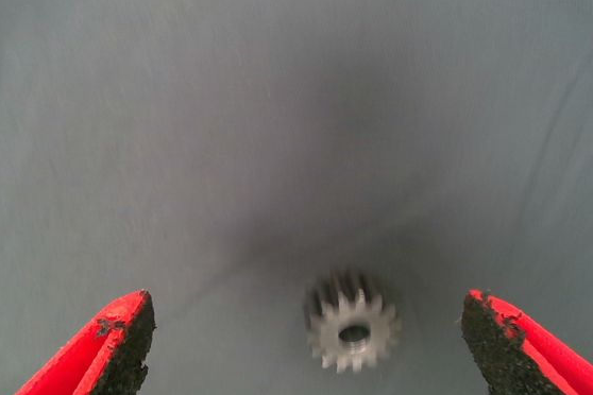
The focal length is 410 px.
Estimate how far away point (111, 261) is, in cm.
18.9
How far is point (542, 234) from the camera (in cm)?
19.1
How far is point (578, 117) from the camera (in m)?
0.170
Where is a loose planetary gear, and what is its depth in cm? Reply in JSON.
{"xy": [352, 322], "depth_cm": 18.1}
